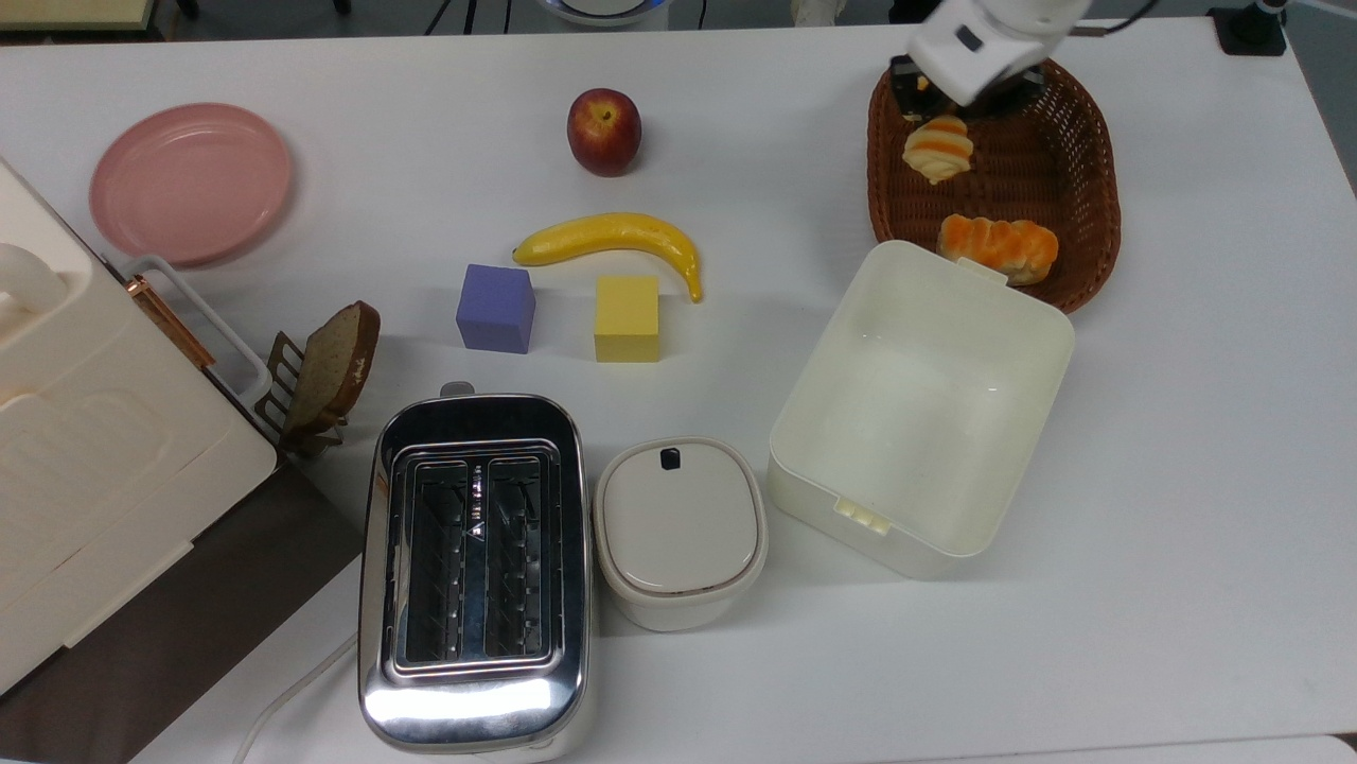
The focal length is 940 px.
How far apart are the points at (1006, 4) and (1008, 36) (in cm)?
2.7
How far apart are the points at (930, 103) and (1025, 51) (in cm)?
15.6
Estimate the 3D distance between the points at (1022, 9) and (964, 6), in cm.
4.6
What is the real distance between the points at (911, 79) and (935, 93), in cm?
2.9
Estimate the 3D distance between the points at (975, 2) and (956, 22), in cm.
1.8
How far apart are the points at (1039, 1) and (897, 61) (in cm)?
17.7
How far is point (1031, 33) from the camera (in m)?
0.67
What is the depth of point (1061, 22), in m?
0.66
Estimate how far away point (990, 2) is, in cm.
66.5
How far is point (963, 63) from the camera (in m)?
0.68
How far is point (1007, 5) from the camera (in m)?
0.66
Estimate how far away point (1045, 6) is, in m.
0.65
